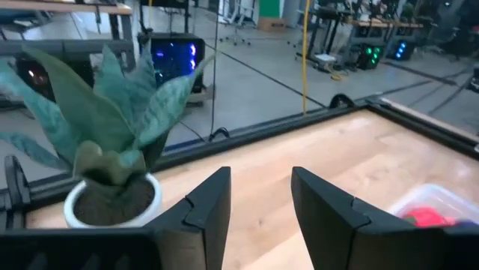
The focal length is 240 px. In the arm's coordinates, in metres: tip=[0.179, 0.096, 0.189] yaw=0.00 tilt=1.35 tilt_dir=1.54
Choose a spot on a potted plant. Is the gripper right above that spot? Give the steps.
Potted plant: pixel (107, 124)
Spot straight below the gripper: below the picture
Gap right in the picture ≈ -0.116 m
Gap up in the picture ≈ 0.089 m
Picture right, in the arm's axes = (cos(yaw), sin(yaw)) = (cos(0.00), sin(0.00)) = (1.000, 0.000)
Picture up, in the arm's axes = (-sin(yaw), cos(yaw)) = (0.000, 1.000)
Move = gap right × picture right + gap up × picture up = -0.116 × (1.000, 0.000) + 0.089 × (0.000, 1.000) = (-0.116, 0.089) m
New position = tip + move = (0.179, 0.096) + (-0.116, 0.089) = (0.063, 0.185) m
Distance to move = √((-0.116)² + 0.089²) = 0.146 m
Lined up (within 0.02 m)? 0.146 ≥ 0.02, so no
